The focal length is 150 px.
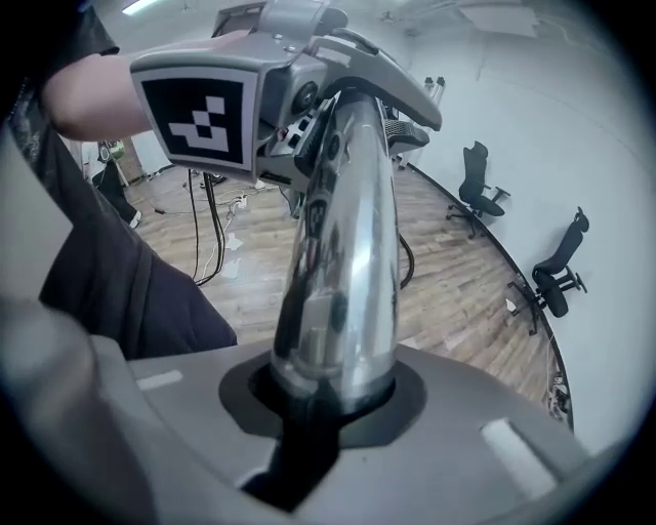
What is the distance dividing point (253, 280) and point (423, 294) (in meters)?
1.23

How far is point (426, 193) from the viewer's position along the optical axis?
2111 millimetres

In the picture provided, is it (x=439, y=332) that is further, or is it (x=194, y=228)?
(x=194, y=228)

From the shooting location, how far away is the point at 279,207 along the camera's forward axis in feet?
4.94

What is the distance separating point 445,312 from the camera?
946 mm

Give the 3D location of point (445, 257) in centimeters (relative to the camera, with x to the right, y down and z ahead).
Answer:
(114.3, 1.0, 128.6)

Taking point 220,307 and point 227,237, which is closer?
point 220,307

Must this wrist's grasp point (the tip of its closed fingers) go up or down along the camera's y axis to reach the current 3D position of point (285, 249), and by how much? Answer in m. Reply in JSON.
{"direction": "up", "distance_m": 0.109}

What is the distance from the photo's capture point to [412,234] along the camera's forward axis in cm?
143.4

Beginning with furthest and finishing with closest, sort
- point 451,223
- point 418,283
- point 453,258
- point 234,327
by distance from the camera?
1. point 451,223
2. point 453,258
3. point 418,283
4. point 234,327

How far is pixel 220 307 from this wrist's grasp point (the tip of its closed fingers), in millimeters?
1034

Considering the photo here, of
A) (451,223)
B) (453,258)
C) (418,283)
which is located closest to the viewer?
(418,283)

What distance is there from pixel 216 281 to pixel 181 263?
0.43 m

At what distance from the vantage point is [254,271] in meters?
1.04

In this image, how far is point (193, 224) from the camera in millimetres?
1269

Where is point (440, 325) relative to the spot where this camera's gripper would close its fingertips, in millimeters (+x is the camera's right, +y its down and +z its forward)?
(793, 424, 778)

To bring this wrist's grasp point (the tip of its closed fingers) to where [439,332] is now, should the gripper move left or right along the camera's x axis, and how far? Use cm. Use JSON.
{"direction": "right", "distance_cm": 76.6}

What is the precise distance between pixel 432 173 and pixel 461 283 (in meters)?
2.32

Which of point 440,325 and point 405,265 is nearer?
point 440,325

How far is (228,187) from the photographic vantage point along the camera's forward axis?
1700 millimetres

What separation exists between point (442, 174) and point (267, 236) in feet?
9.78

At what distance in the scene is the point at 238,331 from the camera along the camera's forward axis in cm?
78.2

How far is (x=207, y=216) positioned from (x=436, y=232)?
8.037ft

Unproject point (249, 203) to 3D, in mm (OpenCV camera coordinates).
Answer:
(-823, -570, 1517)

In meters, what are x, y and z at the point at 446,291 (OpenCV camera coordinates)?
(0.963, 0.281, 1.056)

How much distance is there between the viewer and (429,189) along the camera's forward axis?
2242 millimetres

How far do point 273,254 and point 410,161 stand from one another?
133.79 inches
